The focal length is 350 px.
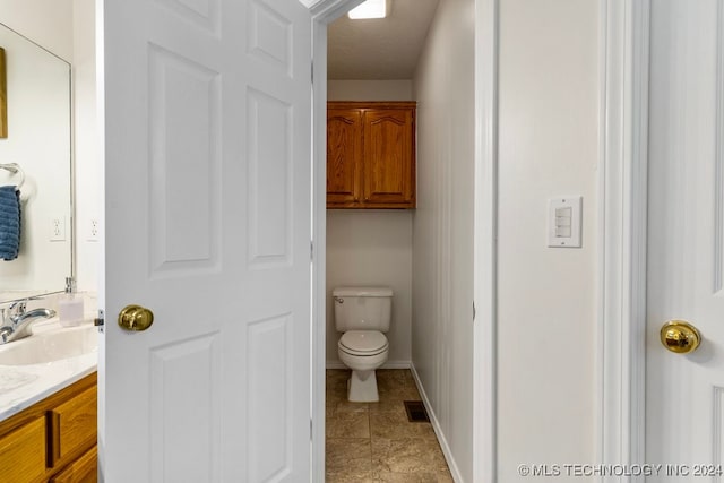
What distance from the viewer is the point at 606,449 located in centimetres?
72

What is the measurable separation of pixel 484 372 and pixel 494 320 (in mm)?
151

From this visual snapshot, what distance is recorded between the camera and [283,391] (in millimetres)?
1311

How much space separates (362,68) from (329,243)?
1505 mm

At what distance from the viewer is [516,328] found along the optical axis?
91cm

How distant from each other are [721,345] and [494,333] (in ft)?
1.44

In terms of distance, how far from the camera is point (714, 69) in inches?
25.9

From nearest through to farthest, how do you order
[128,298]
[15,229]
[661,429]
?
1. [661,429]
2. [128,298]
3. [15,229]

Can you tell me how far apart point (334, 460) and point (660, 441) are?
1504 millimetres

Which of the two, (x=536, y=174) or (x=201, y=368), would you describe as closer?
(x=536, y=174)

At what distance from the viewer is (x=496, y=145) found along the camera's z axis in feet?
3.12

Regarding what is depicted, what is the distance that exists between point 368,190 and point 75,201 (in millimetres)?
1952

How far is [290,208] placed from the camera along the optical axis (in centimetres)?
132

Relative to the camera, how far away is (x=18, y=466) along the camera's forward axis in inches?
29.5

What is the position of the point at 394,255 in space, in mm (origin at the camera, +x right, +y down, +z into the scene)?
(291, 122, 3137)

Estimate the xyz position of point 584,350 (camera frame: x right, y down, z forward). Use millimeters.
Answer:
(495, 242, 774)

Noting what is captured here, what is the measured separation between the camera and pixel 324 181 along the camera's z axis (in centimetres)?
146

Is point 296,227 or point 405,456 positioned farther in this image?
point 405,456

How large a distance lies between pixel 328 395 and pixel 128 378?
1901 millimetres

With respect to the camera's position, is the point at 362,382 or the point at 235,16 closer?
the point at 235,16

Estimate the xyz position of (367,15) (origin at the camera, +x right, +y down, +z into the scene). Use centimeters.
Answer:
(3, -139, 213)

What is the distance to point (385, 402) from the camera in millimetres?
2471

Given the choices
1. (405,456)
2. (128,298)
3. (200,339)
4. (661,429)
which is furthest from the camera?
(405,456)
